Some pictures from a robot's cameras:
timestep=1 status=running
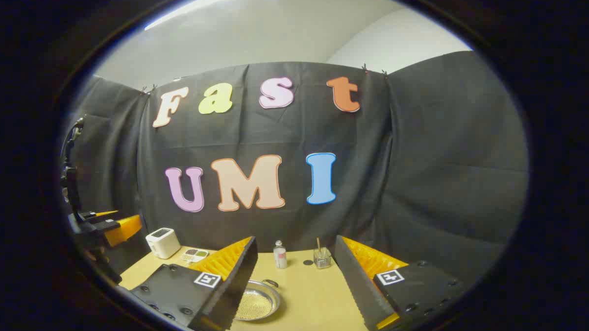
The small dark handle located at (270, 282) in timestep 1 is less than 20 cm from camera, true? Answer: No.
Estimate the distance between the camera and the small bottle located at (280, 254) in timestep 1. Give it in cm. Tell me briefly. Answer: 64.9 cm.
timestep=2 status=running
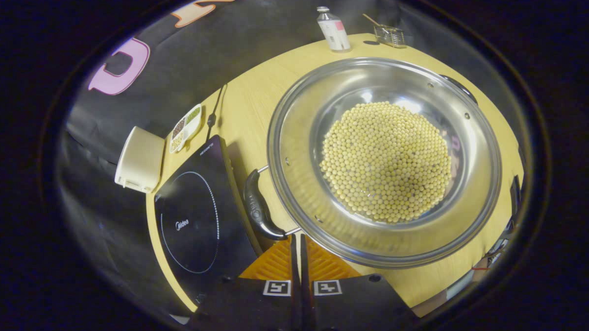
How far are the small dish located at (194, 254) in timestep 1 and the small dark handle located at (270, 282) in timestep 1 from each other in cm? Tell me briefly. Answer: ~54.6 cm
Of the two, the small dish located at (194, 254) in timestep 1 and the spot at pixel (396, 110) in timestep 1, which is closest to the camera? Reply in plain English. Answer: The small dish located at (194, 254) in timestep 1, by the look of it.
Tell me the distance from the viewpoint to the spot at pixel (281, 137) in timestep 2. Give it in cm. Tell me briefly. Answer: It's roughly 17.0 cm from the lens.
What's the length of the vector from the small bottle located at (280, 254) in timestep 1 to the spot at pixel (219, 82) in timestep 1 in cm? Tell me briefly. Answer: Looks like 116.0 cm.
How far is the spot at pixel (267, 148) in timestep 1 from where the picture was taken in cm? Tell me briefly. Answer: Its depth is about 81.1 cm.
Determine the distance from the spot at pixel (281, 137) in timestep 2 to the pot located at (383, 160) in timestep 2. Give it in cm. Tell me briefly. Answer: It's about 13.2 cm.
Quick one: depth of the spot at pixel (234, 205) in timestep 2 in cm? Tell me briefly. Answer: Looks like 18.4 cm.
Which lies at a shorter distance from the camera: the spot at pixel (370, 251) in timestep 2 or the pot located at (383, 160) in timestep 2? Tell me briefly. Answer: The spot at pixel (370, 251) in timestep 2 is nearer.
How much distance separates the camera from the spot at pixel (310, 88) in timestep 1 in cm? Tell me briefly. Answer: It's about 86.2 cm away.
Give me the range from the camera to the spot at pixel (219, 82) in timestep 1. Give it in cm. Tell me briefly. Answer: Roughly 77.6 cm.
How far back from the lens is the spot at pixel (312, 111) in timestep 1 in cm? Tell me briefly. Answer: Approximately 85.7 cm.
